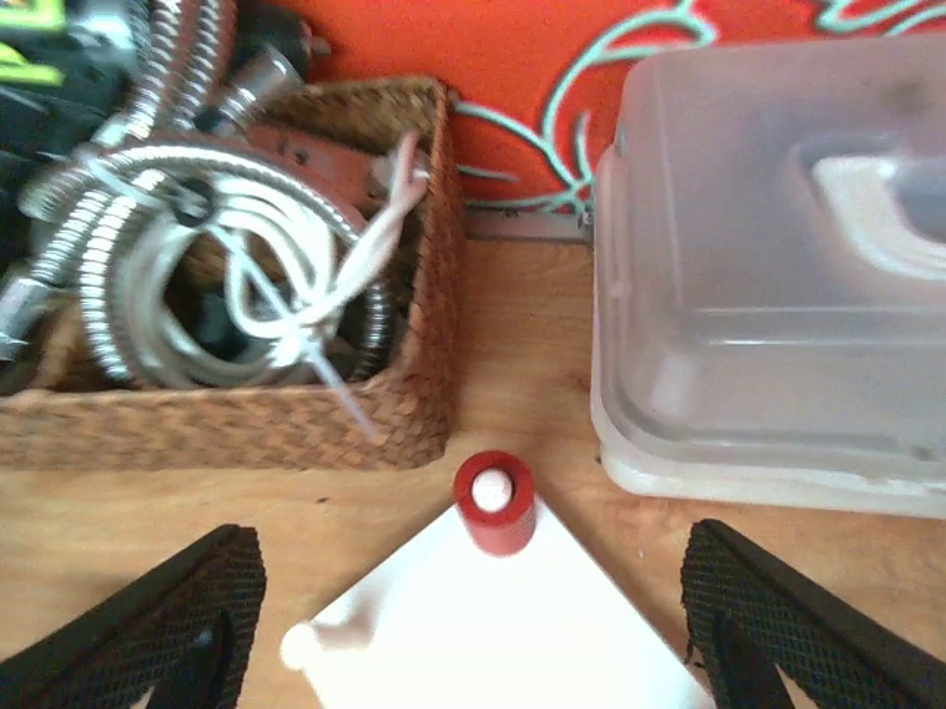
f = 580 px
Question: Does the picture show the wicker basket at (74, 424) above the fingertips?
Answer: yes

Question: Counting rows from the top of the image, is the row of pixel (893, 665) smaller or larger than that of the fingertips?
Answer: larger

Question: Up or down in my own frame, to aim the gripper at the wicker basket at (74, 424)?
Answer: down

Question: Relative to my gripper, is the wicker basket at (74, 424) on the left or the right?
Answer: left

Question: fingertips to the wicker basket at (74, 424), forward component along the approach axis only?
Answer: around 12.5 centimeters

